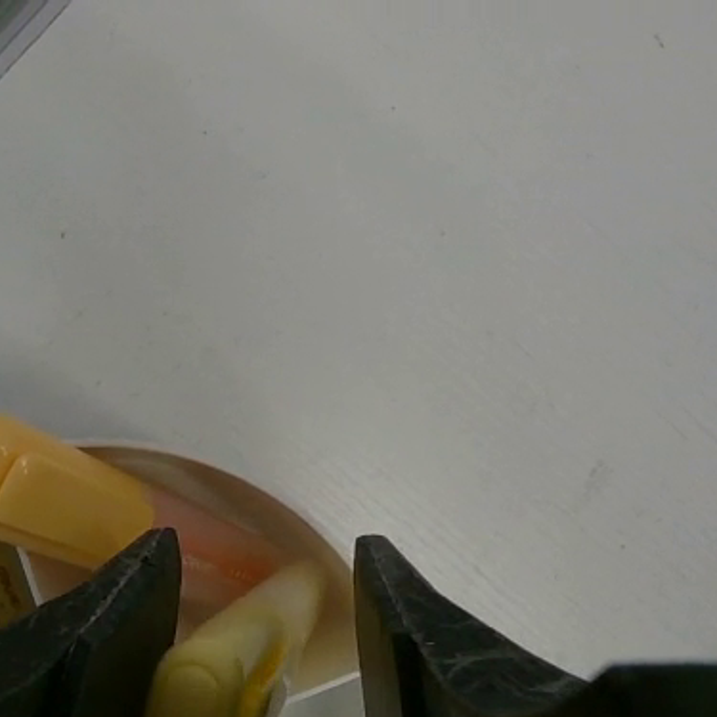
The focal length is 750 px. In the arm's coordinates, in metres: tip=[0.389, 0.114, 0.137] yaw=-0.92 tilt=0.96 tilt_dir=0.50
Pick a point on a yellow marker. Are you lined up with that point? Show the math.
Yellow marker: pixel (218, 693)
Going straight down, the gripper lands at: (242, 543)
Error right in the image: about -0.013 m
Error up in the image: about -0.019 m
Image right, in the arm's axes = (cos(yaw), sin(yaw)) = (cos(-0.92), sin(-0.92)) = (0.606, -0.796)
Image up, in the arm's axes = (-sin(yaw), cos(yaw)) = (0.796, 0.606)
Move = error right * image right + error up * image up = -0.013 * (0.606, -0.796) + (-0.019) * (0.796, 0.606) = (-0.023, -0.001) m
Target = tip + move = (0.389, 0.114) + (-0.023, -0.001) = (0.366, 0.113) m
Length of the move = sqrt((-0.023)^2 + (-0.001)^2) = 0.023 m
Lined up (within 0.02 m)? 0.023 >= 0.02, so no
